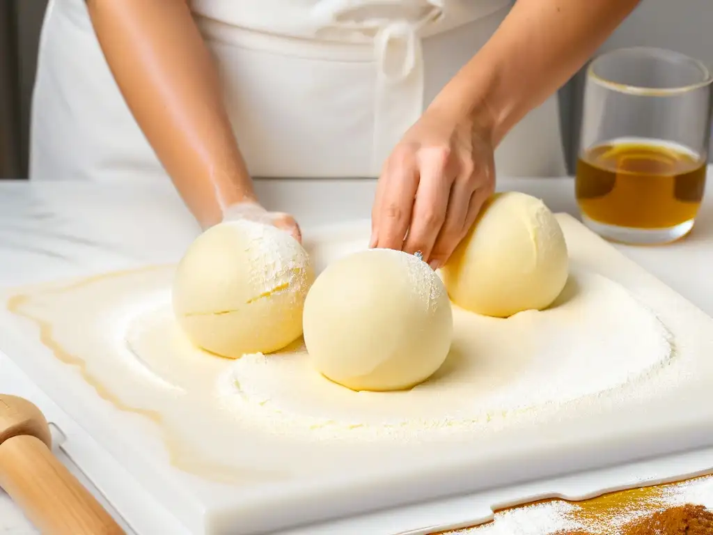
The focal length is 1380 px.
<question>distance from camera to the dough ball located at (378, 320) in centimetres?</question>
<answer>roughly 87 centimeters</answer>
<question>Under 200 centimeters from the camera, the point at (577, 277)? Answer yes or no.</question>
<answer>yes</answer>
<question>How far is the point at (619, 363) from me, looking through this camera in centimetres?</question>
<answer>roughly 92 centimeters</answer>
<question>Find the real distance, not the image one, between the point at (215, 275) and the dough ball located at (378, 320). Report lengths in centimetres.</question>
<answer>roughly 12 centimeters</answer>
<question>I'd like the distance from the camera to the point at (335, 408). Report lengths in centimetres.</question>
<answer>roughly 87 centimeters</answer>
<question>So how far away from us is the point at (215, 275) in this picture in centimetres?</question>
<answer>roughly 92 centimeters</answer>
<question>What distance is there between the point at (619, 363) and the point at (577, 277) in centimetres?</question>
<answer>roughly 13 centimeters</answer>
